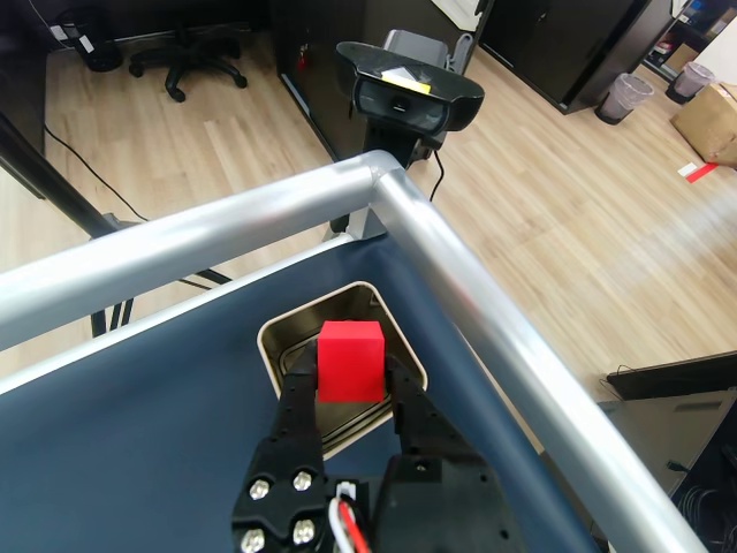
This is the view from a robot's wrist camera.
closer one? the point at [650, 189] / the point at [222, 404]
the point at [222, 404]
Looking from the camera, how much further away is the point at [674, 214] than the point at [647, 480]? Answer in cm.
about 118.5 cm
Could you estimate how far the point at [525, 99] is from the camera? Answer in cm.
about 158.4 cm
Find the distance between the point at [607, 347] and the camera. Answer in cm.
about 99.3 cm
